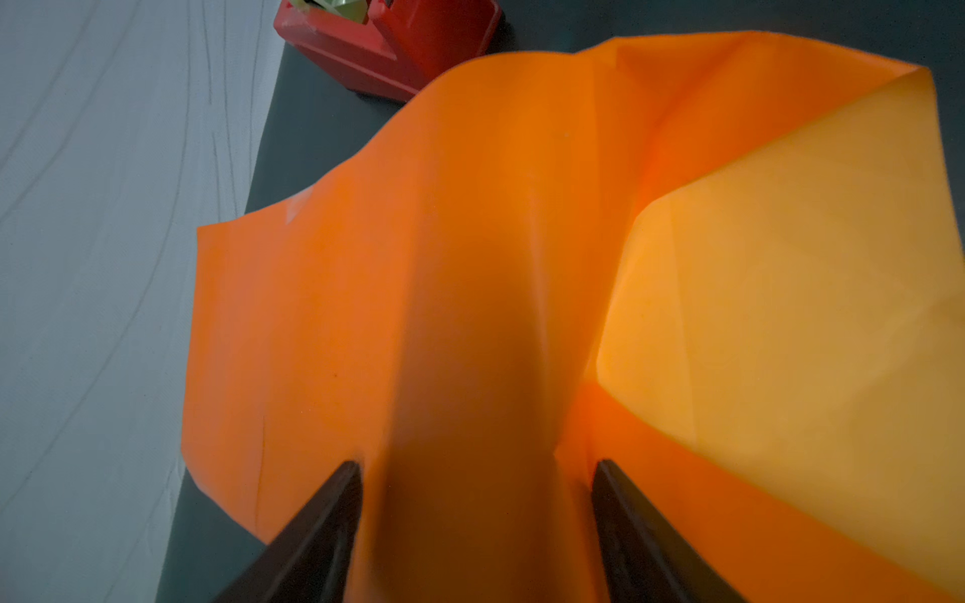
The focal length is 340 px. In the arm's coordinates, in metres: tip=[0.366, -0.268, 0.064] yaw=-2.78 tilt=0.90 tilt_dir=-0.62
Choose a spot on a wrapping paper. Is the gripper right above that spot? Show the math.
Wrapping paper: at (715, 285)
Where the gripper would land: (555, 451)
Offset right in the picture ≈ 0.062 m
Offset up in the picture ≈ 0.057 m
Picture right, in the arm's axes = (cos(yaw), sin(yaw)) = (cos(-2.78), sin(-2.78)) = (-0.935, -0.354)
Picture up, in the arm's axes = (-sin(yaw), cos(yaw)) = (0.354, -0.935)
Move = offset right × picture right + offset up × picture up = 0.062 × (-0.935, -0.354) + 0.057 × (0.354, -0.935) = (-0.038, -0.075) m
Goal = tip + move = (0.366, -0.268) + (-0.038, -0.075) = (0.328, -0.343) m
Distance to move = √((-0.038)² + (-0.075)²) = 0.084 m
Lined up (within 0.02 m)? 0.084 ≥ 0.02, so no
